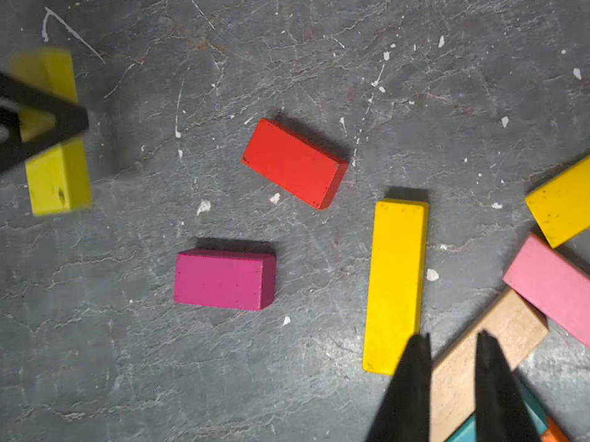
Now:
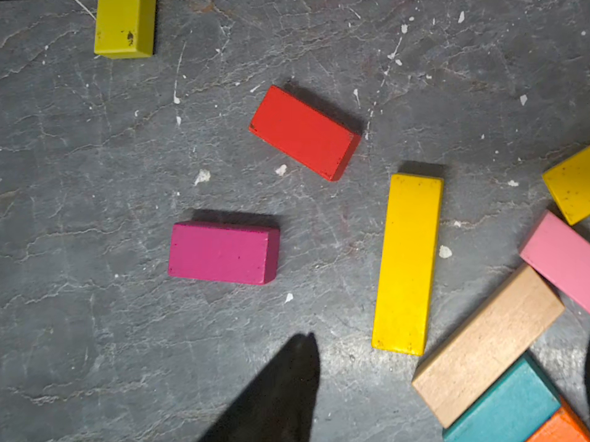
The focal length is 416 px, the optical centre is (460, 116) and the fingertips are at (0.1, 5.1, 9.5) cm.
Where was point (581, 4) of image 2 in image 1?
[561, 22]
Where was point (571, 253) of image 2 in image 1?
[554, 277]
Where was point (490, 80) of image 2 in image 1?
[471, 104]
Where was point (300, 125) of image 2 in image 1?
[288, 155]
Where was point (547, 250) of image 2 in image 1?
[530, 273]
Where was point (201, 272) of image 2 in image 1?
[204, 299]
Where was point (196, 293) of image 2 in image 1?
[202, 317]
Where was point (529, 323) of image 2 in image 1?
[513, 346]
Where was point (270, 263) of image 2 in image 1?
[266, 289]
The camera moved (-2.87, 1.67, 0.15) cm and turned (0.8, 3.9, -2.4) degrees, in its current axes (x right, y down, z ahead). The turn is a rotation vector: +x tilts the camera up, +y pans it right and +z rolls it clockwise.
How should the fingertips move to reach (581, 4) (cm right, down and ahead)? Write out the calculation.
Match in image 1: (561, 22)
Lens distortion: small
Corrected for the turn = (561, 22) rotated by (-0.8, -3.9, 2.4) degrees = (535, 33)
Parallax in x = 535 − 581 = -46 px
Pixels from centre = 535 − 460 = 75 px
Depth = (focal length × move right − pixels from centre × move ahead) ÷ parallax = (416 × (-2.87) − 75 × 0.15) ÷ (-46) = (-1193.92 − 11.25) ÷ (-46) = -1205.17 ÷ (-46) = 26.2 cm
Right of the camera ≈ 7.6 cm
Down from the camera ≈ -6.6 cm
Offset = (right, down, depth) − fingertips = (7.6, -6.6, 26.2) − (0.1, 5.1, 9.5) = (7.5, -11.7, 16.7) cm
Between the fingers? no
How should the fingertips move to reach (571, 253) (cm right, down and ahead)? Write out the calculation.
Match in image 1: (554, 277)
Lens distortion: small
Corrected for the turn = (554, 277) rotated by (-0.8, -3.9, 2.4) degrees = (518, 285)
Parallax in x = 518 − 571 = -53 px
Pixels from centre = 518 − 460 = 58 px
Depth = (focal length × move right − pixels from centre × move ahead) ÷ parallax = (416 × (-2.87) − 58 × 0.15) ÷ (-53) = (-1193.92 − 8.7) ÷ (-53) = -1202.62 ÷ (-53) = 22.7 cm
Right of the camera ≈ 6.1 cm
Down from the camera ≈ 7.0 cm
Offset = (right, down, depth) − fingertips = (6.1, 7.0, 22.7) − (0.1, 5.1, 9.5) = (6.0, 1.9, 13.2) cm
Between the fingers? no
